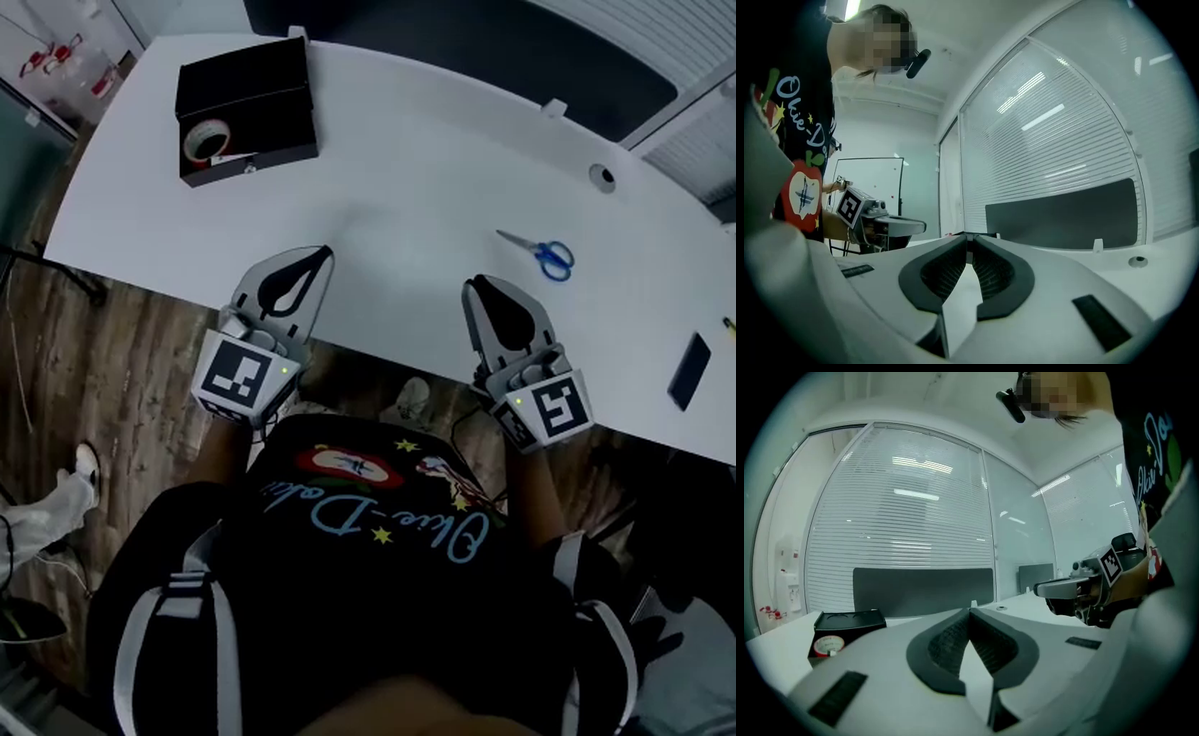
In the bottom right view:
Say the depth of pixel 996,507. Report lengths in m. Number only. 0.893
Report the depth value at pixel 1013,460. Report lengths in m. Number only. 1.261
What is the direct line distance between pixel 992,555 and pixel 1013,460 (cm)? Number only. 156.9
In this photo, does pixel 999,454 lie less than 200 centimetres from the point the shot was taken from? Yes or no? yes
